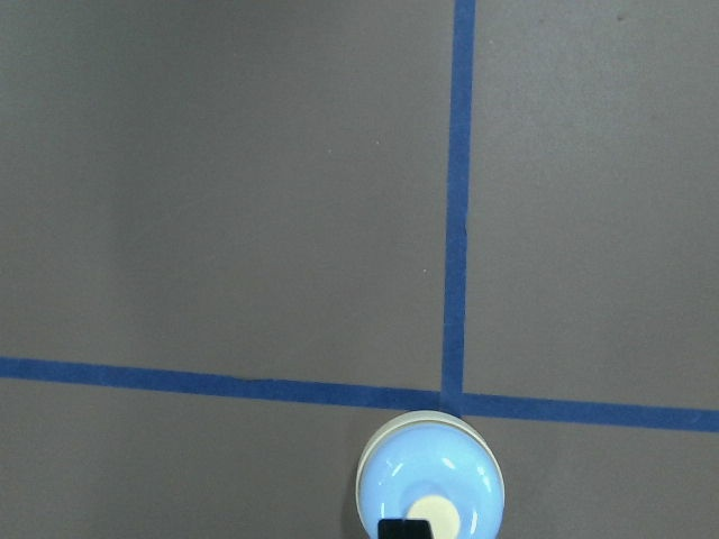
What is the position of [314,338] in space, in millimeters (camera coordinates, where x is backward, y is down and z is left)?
(-241, 33, 21)

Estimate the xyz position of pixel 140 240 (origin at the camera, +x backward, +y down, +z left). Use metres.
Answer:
(-0.249, -0.013, 0.105)

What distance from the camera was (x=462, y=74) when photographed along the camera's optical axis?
246 mm

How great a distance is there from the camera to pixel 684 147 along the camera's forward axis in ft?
0.780

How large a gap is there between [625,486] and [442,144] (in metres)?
0.175

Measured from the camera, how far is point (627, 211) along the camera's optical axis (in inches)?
9.34

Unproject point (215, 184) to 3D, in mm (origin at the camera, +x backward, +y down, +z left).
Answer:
(-249, -40, 69)

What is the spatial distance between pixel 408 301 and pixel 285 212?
0.234 feet

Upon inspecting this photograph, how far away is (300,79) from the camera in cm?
25.0

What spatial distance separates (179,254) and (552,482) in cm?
20.1

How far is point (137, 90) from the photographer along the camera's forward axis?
0.254m

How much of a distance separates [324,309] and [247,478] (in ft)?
0.280

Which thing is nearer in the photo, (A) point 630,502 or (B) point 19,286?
(A) point 630,502

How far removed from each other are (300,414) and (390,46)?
7.07 inches

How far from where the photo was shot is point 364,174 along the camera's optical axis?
0.805 feet

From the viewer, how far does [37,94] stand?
0.844 ft

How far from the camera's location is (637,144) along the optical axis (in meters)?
0.239

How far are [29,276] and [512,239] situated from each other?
0.232 m

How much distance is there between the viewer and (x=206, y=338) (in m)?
0.244
